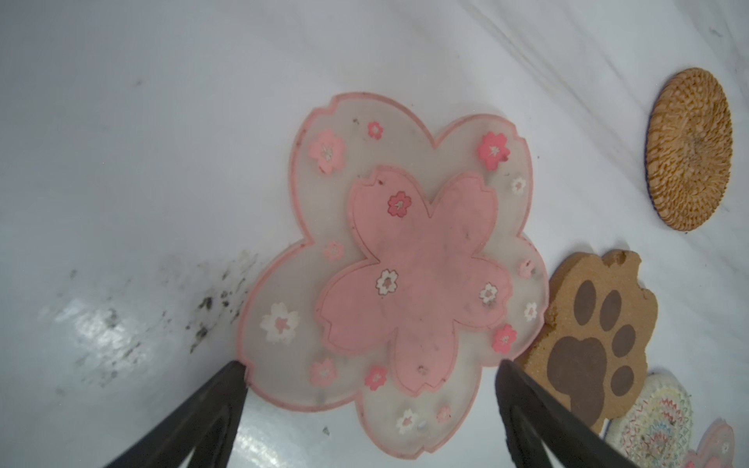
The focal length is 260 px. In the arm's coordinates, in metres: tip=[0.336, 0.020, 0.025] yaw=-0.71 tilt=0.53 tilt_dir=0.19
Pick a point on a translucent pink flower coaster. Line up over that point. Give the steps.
Translucent pink flower coaster: pixel (407, 295)
Going straight down, the gripper lands at: (352, 353)
Offset right in the image ≈ 0.025 m
Offset up in the image ≈ 0.022 m
Image right, in the arm's axes = (cos(yaw), sin(yaw)) = (cos(-0.71), sin(-0.71)) = (0.758, -0.652)
Image up, in the arm's axes = (-sin(yaw), cos(yaw)) = (0.652, 0.758)
Move = offset right · image right + offset up · image up = 0.025 · (0.758, -0.652) + 0.022 · (0.652, 0.758) = (0.033, 0.000) m
Goal = tip + move = (0.336, 0.020) + (0.033, 0.000) = (0.369, 0.020) m
Length of the move = √(0.033² + 0.000²) = 0.033 m
Already lined up (within 0.02 m)? 0.033 ≥ 0.02, so no
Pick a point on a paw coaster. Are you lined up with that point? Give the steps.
Paw coaster: pixel (583, 359)
Going straight down, the gripper lands at: (352, 353)
Offset right in the image ≈ 0.143 m
Offset up in the image ≈ -0.027 m
Image right, in the arm's axes = (cos(yaw), sin(yaw)) = (cos(-0.71), sin(-0.71)) = (0.758, -0.652)
Image up, in the arm's axes = (-sin(yaw), cos(yaw)) = (0.652, 0.758)
Move = offset right · image right + offset up · image up = 0.143 · (0.758, -0.652) + (-0.027) · (0.652, 0.758) = (0.091, -0.114) m
Goal = tip + move = (0.336, 0.020) + (0.091, -0.114) = (0.427, -0.094) m
Length of the move = √(0.091² + (-0.114)²) = 0.146 m
Lined up (within 0.02 m)? 0.146 ≥ 0.02, so no
